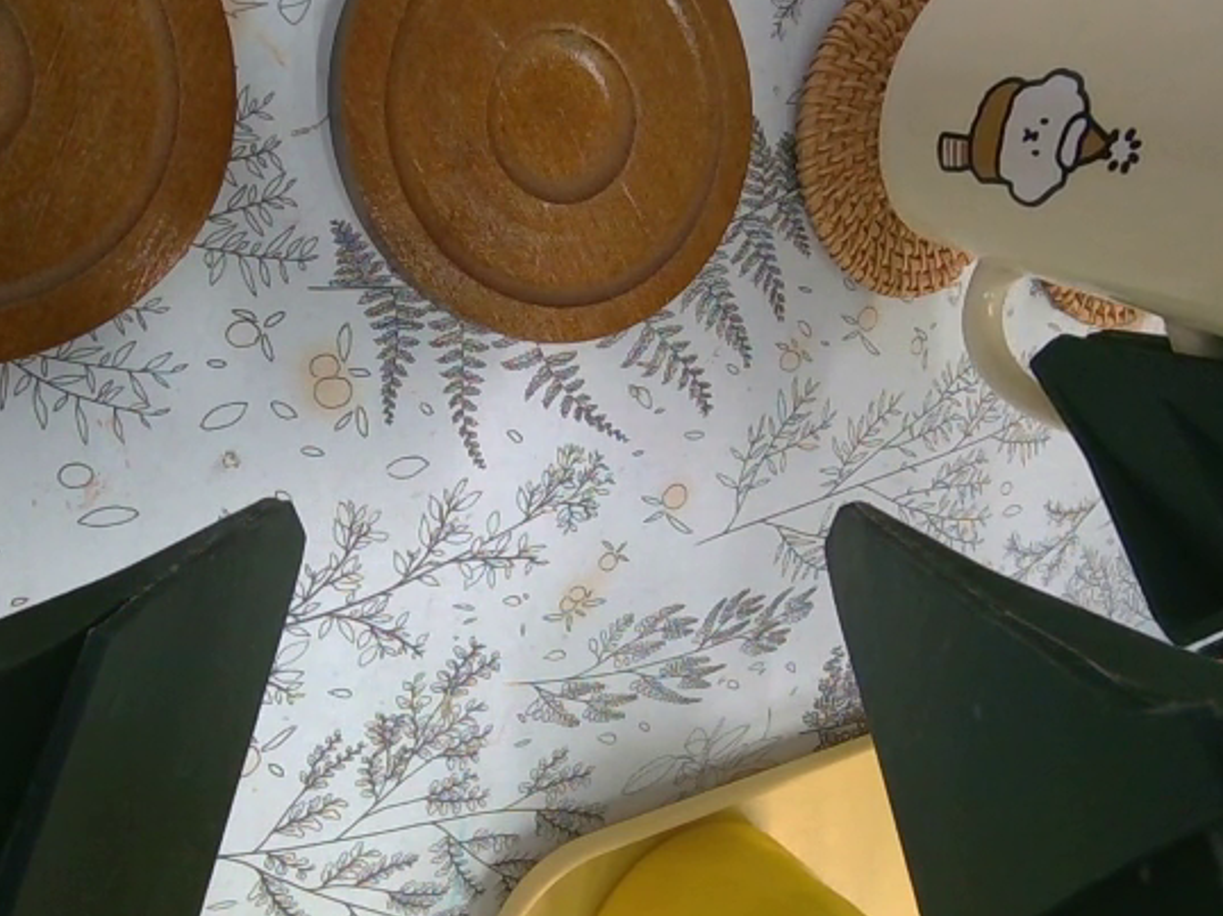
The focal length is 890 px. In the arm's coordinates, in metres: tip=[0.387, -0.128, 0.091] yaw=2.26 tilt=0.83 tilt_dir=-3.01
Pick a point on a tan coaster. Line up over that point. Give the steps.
Tan coaster: pixel (899, 264)
Spot straight below the gripper: (404, 429)
Offset right in the picture ≈ 0.158 m
Offset up in the picture ≈ 0.038 m
Picture right, in the arm's axes = (cos(yaw), sin(yaw)) = (cos(2.26), sin(2.26)) = (-0.636, 0.772)
Picture up, in the arm's axes = (-sin(yaw), cos(yaw)) = (-0.772, -0.636)
Move = offset right · picture right + offset up · picture up = 0.158 · (-0.636, 0.772) + 0.038 · (-0.772, -0.636) = (-0.130, 0.098) m
Goal = tip + move = (0.387, -0.128) + (-0.130, 0.098) = (0.257, -0.030) m
Length of the move = √((-0.130)² + 0.098²) = 0.163 m
Lined up before moving (within 0.02 m)? 0.163 ≥ 0.02, so no
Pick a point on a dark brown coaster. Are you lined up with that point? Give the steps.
Dark brown coaster: pixel (539, 76)
Spot straight below the gripper: (404, 429)
Offset right in the picture ≈ 0.032 m
Offset up in the picture ≈ 0.083 m
Picture right, in the arm's axes = (cos(yaw), sin(yaw)) = (cos(2.26), sin(2.26)) = (-0.636, 0.772)
Picture up, in the arm's axes = (-sin(yaw), cos(yaw)) = (-0.772, -0.636)
Move = offset right · picture right + offset up · picture up = 0.032 · (-0.636, 0.772) + 0.083 · (-0.772, -0.636) = (-0.084, -0.028) m
Goal = tip + move = (0.387, -0.128) + (-0.084, -0.028) = (0.303, -0.156) m
Length of the move = √((-0.084)² + (-0.028)²) = 0.089 m
Lined up (within 0.02 m)? 0.089 ≥ 0.02, so no
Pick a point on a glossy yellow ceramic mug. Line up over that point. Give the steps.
Glossy yellow ceramic mug: pixel (1094, 117)
Spot straight below the gripper: (404, 429)
Offset right in the picture ≈ 0.125 m
Offset up in the picture ≈ 0.072 m
Picture right, in the arm's axes = (cos(yaw), sin(yaw)) = (cos(2.26), sin(2.26)) = (-0.636, 0.772)
Picture up, in the arm's axes = (-sin(yaw), cos(yaw)) = (-0.772, -0.636)
Move = offset right · picture right + offset up · picture up = 0.125 · (-0.636, 0.772) + 0.072 · (-0.772, -0.636) = (-0.135, 0.051) m
Goal = tip + move = (0.387, -0.128) + (-0.135, 0.051) = (0.252, -0.077) m
Length of the move = √((-0.135)² + 0.051²) = 0.144 m
Lined up before moving (within 0.02 m)? 0.144 ≥ 0.02, so no
